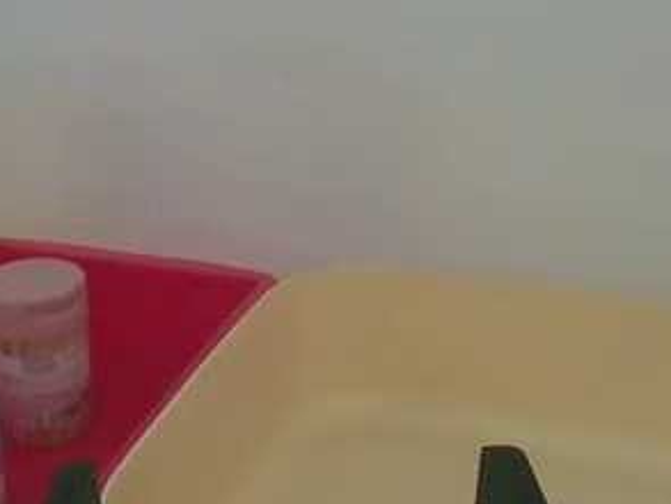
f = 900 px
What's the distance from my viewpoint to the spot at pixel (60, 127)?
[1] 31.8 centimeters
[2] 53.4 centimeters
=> 2
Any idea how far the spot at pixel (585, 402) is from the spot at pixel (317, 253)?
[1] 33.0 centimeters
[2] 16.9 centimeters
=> 2
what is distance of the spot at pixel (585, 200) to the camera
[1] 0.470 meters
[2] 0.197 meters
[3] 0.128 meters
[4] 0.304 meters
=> 1
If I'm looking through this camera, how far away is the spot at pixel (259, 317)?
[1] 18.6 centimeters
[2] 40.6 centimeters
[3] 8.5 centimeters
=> 2
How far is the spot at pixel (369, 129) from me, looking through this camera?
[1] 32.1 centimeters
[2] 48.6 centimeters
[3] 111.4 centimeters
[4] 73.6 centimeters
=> 2
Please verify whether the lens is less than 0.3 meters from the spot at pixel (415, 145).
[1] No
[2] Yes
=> 1
